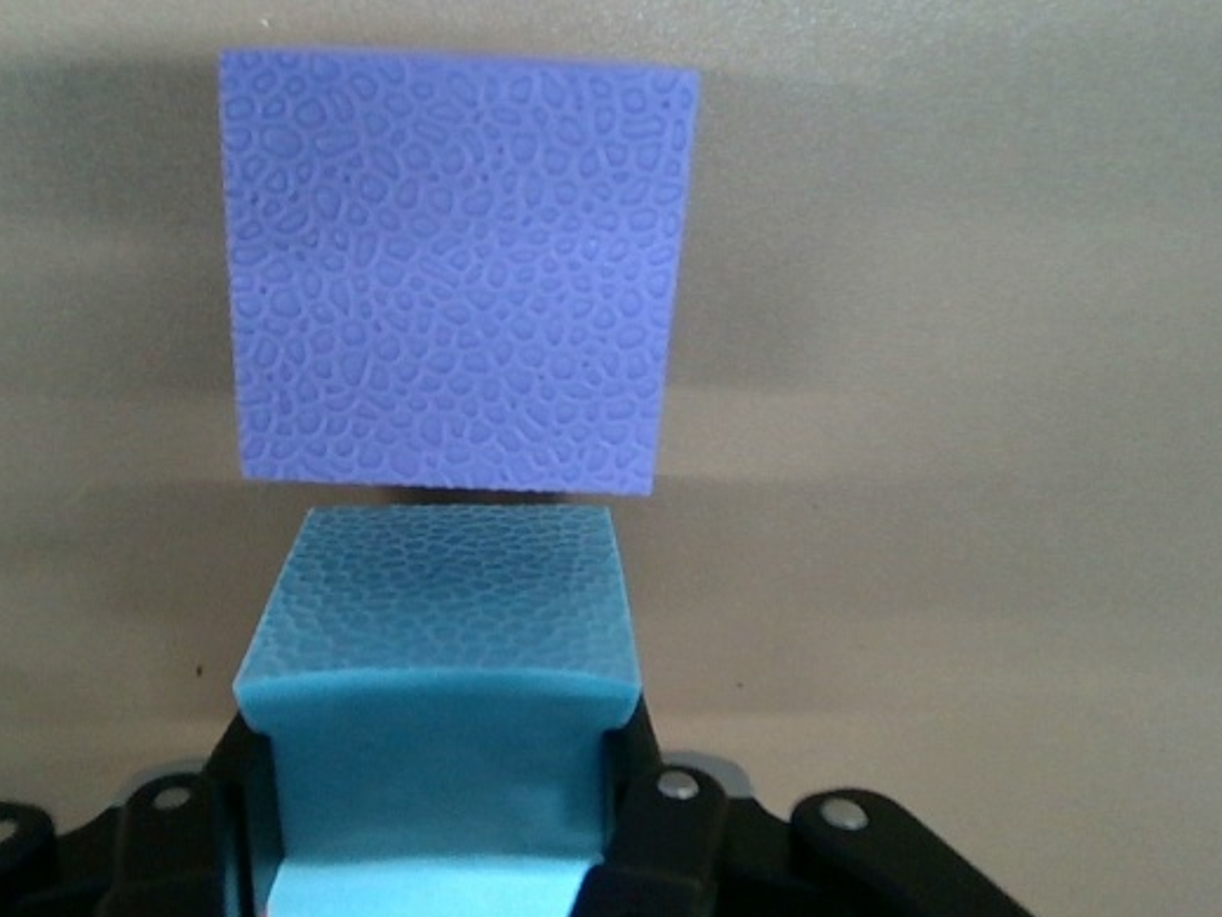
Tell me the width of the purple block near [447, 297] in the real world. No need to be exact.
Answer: 58 mm.
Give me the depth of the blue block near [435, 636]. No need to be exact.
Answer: 140 mm.
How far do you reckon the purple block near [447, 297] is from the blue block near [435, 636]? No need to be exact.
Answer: 54 mm.
